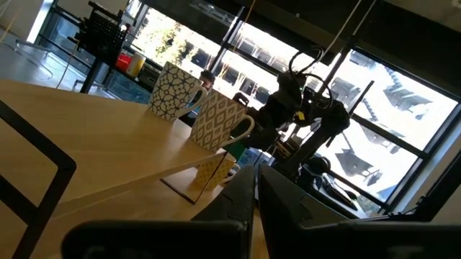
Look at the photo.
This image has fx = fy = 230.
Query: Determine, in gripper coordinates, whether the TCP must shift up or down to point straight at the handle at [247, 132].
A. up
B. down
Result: B. down
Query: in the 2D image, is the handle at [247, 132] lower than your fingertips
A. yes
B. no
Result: B. no
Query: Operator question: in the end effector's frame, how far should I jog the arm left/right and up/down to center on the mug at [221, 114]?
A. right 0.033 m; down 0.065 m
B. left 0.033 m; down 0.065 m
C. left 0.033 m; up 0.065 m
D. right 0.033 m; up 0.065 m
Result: B. left 0.033 m; down 0.065 m
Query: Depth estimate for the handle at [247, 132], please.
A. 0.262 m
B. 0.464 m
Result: B. 0.464 m
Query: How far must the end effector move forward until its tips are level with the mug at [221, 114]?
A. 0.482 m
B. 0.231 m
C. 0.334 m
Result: C. 0.334 m
